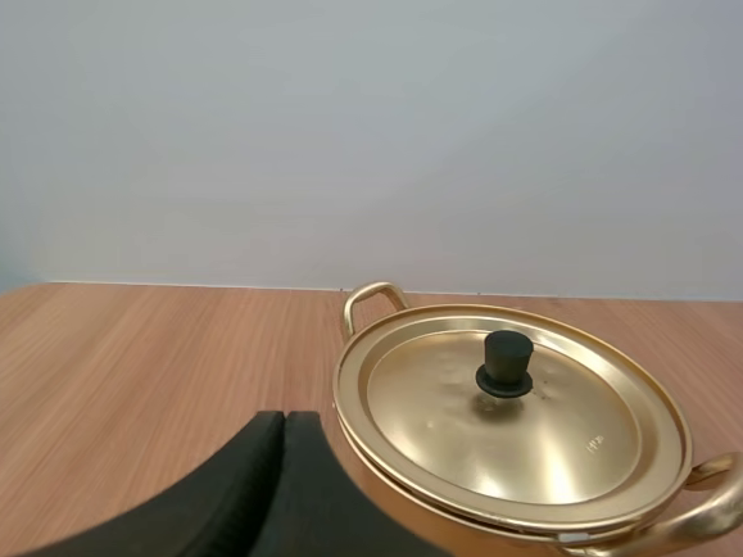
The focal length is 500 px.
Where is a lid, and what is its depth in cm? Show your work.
Location: (528, 429)
Endpoints: (337, 375), (689, 463)
Span in pixels = √((689 − 337)² + (463 − 375)²) = 363 px
Physical span ≈ 15.9 cm
Distance = focal length × physical span ÷ span in pixels = 500 × 15.9 ÷ 363 = 21.9 cm
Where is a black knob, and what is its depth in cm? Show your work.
Location: (502, 377)
Endpoints: (503, 397), (506, 330)
Span in pixels = √((506 − 503)² + (397 − 330)²) = 67 px
Physical span ≈ 3.2 cm
Distance = focal length × physical span ÷ span in pixels = 500 × 3.2 ÷ 67 = 23.9 cm
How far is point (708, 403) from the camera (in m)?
0.357
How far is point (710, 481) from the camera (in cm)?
20.3
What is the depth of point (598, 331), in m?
0.442
